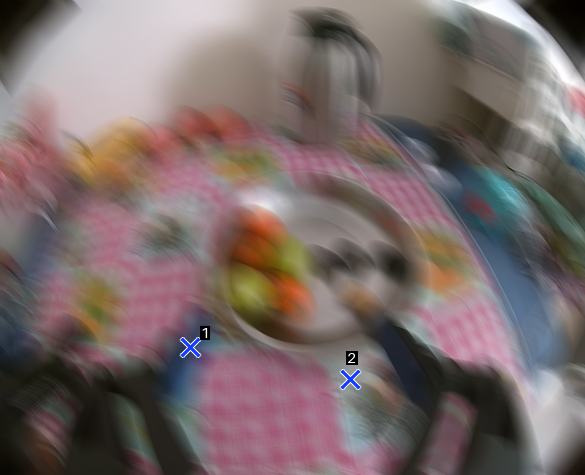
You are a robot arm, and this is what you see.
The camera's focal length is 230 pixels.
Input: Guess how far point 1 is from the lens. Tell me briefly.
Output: It's 8 centimeters away.
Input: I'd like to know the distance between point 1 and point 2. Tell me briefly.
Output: Approximately 16 centimeters.
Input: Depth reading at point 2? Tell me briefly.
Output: About 18 centimeters from the camera.
